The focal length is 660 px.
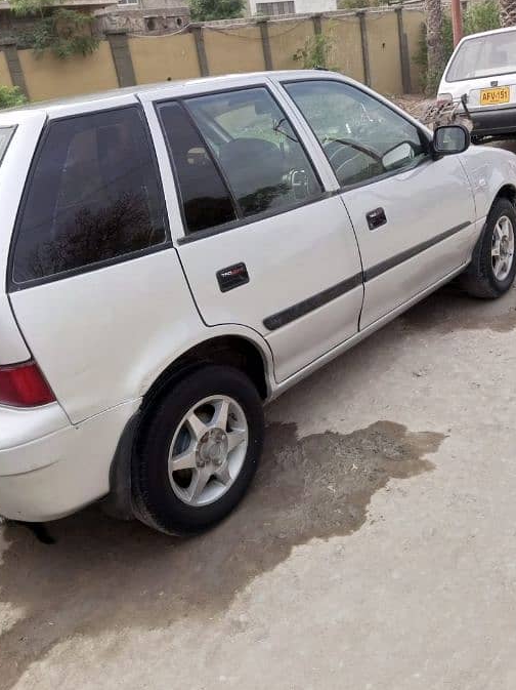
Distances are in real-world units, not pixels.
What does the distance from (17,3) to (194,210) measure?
22623 mm

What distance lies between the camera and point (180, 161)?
2538mm

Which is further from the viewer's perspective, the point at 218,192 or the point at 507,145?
the point at 507,145

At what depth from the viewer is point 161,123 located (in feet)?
8.29

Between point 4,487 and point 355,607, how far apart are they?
121cm

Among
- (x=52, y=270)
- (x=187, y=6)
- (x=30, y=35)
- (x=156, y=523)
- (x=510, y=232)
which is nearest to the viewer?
(x=52, y=270)

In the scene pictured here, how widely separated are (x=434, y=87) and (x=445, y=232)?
19.2 metres

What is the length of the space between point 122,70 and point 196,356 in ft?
62.5

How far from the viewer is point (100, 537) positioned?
9.26 ft

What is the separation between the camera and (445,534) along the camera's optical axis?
2.45 meters

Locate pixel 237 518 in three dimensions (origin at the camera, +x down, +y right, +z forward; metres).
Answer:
(0.72, -0.09, 2.76)

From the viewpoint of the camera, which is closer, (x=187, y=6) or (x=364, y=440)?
(x=364, y=440)

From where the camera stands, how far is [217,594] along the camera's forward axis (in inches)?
94.1

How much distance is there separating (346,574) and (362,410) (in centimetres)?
118

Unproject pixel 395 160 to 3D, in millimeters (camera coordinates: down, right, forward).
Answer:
(-1001, 748, 3541)

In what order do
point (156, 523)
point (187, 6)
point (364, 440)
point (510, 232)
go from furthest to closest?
point (187, 6)
point (510, 232)
point (364, 440)
point (156, 523)

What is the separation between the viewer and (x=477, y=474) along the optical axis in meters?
2.76

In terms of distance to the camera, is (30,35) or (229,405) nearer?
(229,405)

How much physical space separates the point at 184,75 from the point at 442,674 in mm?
20882

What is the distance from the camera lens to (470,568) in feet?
7.49

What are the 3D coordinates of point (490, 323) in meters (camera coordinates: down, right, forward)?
(-0.14, 1.48, 4.17)

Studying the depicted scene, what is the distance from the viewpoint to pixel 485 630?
80.7 inches

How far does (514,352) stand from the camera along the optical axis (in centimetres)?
374
